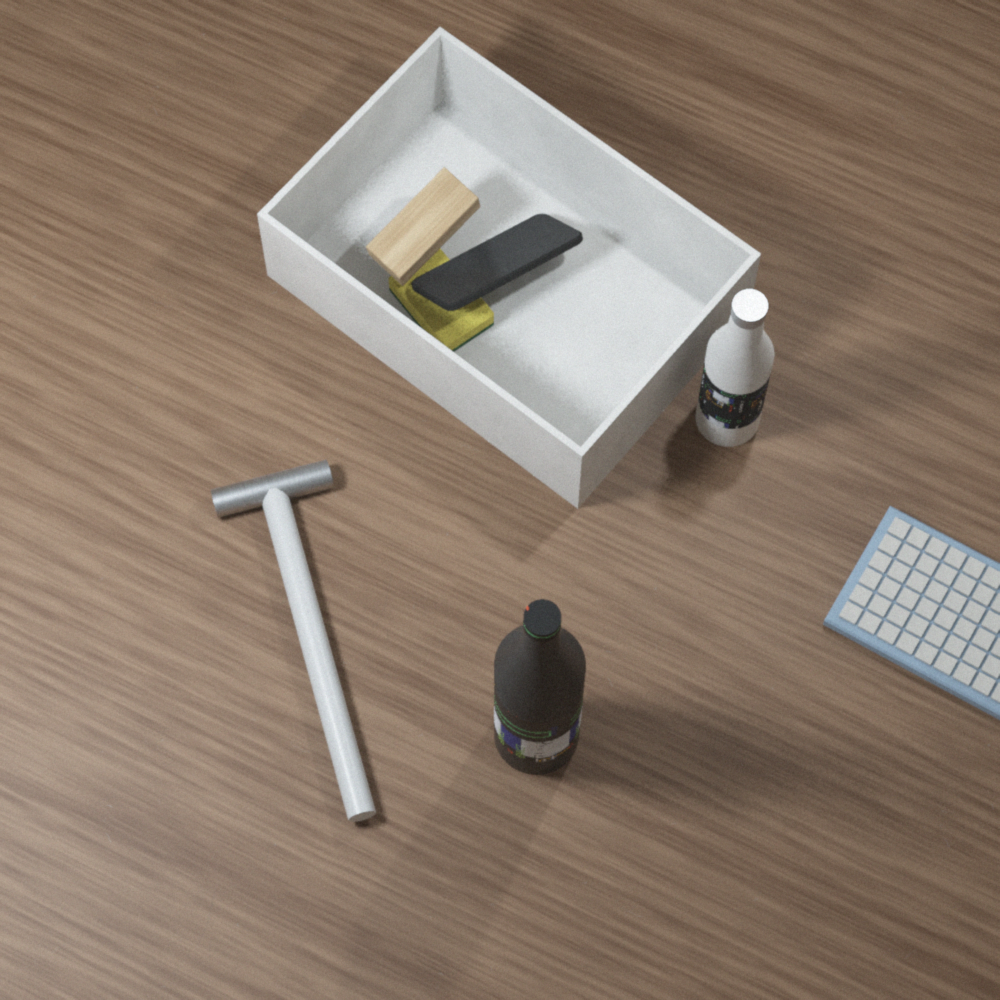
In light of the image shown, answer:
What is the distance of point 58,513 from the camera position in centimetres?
241.2

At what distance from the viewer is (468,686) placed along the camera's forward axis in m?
2.349

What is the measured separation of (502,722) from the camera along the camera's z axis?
2.228 metres

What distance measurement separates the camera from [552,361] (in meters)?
2.470

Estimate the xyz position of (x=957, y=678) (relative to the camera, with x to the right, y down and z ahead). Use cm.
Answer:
(40.7, 15.9, 233.5)

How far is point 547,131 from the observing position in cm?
247.4

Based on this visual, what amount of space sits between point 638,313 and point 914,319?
0.860 ft

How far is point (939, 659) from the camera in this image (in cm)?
234.2

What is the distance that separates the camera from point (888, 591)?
7.766 ft

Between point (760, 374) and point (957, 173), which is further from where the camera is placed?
point (957, 173)

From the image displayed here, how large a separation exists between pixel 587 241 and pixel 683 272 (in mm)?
97

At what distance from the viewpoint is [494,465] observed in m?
2.432

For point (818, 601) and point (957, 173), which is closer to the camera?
point (818, 601)

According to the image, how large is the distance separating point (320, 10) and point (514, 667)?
2.691ft

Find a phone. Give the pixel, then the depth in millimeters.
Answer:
(496,261), 2458 millimeters

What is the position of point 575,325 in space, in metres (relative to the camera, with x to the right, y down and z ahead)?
(0.071, -0.165, 2.485)

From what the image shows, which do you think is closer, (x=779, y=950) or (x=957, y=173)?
(x=779, y=950)

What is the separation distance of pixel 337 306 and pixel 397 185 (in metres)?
0.169
